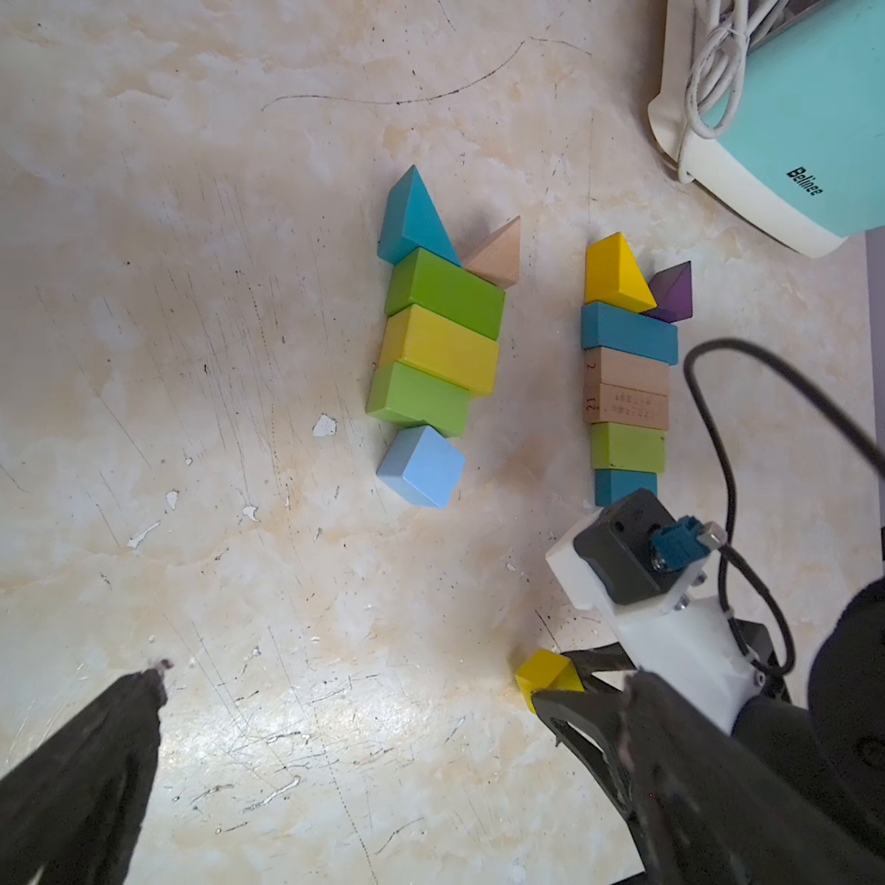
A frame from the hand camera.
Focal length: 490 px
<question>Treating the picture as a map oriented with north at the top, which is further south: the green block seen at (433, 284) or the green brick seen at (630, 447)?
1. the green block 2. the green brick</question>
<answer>2.</answer>
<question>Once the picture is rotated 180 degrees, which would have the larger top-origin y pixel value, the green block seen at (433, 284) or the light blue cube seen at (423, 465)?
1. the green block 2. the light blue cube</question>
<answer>1.</answer>
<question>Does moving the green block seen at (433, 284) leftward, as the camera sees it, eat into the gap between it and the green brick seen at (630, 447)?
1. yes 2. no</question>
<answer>2.</answer>
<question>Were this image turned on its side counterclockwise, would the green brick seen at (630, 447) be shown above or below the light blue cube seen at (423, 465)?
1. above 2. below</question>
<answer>1.</answer>
